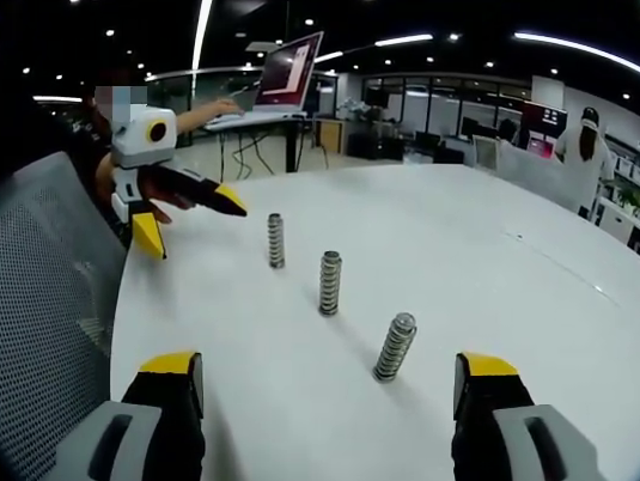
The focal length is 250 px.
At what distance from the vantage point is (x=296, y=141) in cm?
85.2

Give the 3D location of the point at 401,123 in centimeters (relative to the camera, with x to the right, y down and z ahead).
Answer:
(177.9, -256.9, 494.8)

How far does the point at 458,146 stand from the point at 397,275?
178.22 inches

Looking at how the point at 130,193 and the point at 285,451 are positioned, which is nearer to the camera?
the point at 285,451

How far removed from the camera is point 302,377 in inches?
6.08

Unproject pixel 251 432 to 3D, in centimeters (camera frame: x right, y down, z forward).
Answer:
(-4.1, 11.4, 11.4)

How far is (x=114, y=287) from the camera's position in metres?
0.23

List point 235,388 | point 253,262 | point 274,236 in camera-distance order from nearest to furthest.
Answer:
point 235,388, point 274,236, point 253,262

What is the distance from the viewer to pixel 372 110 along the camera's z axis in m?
4.47

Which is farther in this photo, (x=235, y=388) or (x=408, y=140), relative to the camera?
(x=408, y=140)

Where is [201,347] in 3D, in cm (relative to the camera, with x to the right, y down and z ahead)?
(-9.2, 8.3, 16.9)

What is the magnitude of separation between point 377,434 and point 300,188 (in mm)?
480

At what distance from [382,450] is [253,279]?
19.7 centimetres

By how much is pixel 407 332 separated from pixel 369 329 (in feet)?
0.25

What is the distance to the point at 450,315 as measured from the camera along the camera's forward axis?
0.21 meters

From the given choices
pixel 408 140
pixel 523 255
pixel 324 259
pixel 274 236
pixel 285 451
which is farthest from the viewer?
pixel 408 140

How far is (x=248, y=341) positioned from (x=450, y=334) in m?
0.17

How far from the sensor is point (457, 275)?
0.27 metres

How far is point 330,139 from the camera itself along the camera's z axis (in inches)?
185.95

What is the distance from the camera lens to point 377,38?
365.3cm

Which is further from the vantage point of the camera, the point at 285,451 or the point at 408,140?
the point at 408,140

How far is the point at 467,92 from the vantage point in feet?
12.79

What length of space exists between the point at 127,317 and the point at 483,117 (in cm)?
556.7
